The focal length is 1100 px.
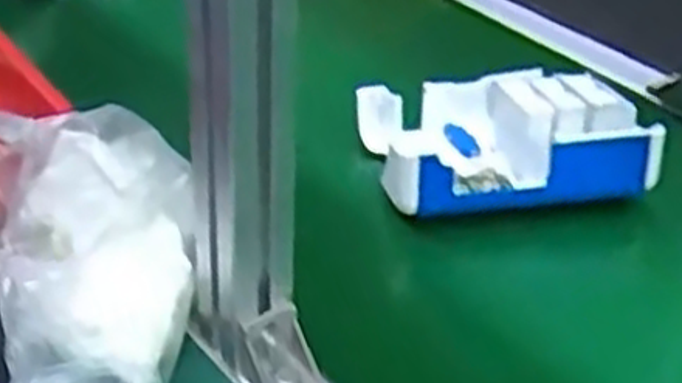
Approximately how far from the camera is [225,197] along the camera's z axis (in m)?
0.62

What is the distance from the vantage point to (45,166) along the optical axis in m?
0.67

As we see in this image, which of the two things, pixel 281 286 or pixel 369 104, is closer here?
pixel 281 286

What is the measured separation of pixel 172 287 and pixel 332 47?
528 mm

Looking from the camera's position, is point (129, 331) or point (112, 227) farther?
point (112, 227)

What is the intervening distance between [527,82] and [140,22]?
435 mm

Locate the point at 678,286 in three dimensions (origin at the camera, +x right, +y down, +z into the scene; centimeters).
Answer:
(23.4, 6.6, 78.9)

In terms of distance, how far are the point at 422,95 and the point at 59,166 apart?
0.29m

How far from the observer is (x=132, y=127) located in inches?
27.45

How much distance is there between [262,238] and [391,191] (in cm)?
14.1

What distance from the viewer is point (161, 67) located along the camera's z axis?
3.663ft

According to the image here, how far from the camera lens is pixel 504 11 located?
1121 mm

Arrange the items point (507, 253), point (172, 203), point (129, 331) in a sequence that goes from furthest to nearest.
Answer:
point (507, 253)
point (172, 203)
point (129, 331)

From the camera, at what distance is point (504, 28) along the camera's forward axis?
44.26 inches

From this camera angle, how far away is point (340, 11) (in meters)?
1.06

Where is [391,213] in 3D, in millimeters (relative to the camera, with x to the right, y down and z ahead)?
(33, 14, 739)

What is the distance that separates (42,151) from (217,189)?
0.426 feet

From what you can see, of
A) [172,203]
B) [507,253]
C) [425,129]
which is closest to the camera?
[172,203]

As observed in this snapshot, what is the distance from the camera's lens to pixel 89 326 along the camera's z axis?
604 millimetres

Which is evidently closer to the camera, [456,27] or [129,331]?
[129,331]

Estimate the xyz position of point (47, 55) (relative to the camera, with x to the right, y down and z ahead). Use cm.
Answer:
(-29.2, -13.6, 107.6)

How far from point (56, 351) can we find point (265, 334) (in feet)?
0.38

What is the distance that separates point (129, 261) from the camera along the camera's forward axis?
61.6cm
